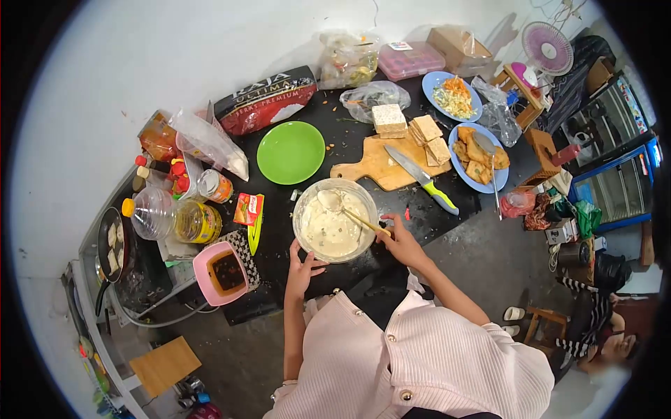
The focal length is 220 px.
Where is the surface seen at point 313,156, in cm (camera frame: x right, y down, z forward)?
(-6.6, -14.4, 50.9)

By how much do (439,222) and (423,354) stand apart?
417 mm

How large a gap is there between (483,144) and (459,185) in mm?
151

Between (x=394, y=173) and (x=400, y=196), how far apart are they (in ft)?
0.199

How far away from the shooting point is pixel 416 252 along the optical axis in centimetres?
38.2

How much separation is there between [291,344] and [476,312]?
35.8 centimetres

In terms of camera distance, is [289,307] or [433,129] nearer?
[289,307]

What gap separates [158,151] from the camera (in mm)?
455

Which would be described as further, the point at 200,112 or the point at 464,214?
the point at 464,214

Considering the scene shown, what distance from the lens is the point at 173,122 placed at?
28.9cm

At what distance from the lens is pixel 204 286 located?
17.29 inches

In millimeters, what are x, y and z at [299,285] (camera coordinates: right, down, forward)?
(-79, 138, 401)

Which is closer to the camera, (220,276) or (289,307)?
(289,307)

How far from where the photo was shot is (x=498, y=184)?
50.5 cm

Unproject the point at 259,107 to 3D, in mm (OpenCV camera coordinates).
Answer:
(-218, -290, 499)

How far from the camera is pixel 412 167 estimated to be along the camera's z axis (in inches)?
20.52

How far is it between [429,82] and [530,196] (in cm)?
145.3

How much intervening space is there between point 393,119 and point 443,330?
1.511ft

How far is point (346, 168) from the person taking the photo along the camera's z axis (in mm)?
534

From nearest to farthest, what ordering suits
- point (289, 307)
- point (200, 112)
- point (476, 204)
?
1. point (289, 307)
2. point (200, 112)
3. point (476, 204)

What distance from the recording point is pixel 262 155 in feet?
1.669

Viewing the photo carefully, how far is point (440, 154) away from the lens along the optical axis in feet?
1.645

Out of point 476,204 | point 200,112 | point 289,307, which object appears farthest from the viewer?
point 476,204
